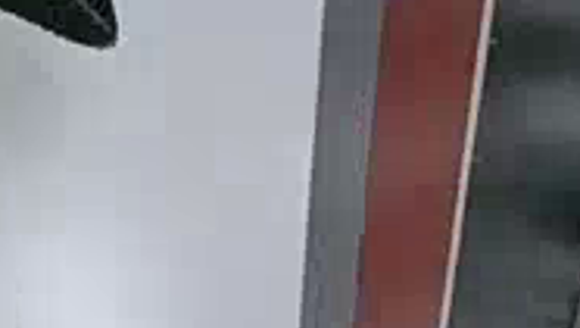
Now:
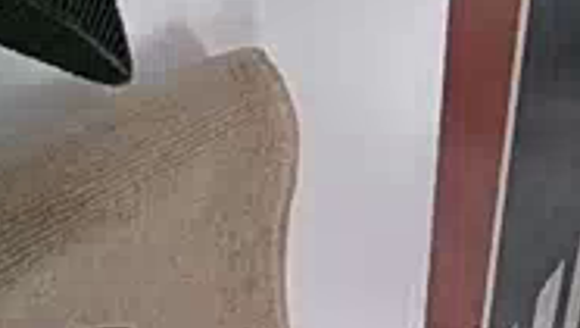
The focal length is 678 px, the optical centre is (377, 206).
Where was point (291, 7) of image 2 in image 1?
out of view
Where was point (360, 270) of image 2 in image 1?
out of view
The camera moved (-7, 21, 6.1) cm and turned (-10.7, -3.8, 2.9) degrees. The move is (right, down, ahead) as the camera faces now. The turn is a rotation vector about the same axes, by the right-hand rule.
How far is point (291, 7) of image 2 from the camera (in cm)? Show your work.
Match in image 1: out of view, so can't triangulate
Estimated depth ≈ 33.0 cm
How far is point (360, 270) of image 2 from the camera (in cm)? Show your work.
Match in image 1: out of view, so can't triangulate
Estimated depth ≈ 46.1 cm
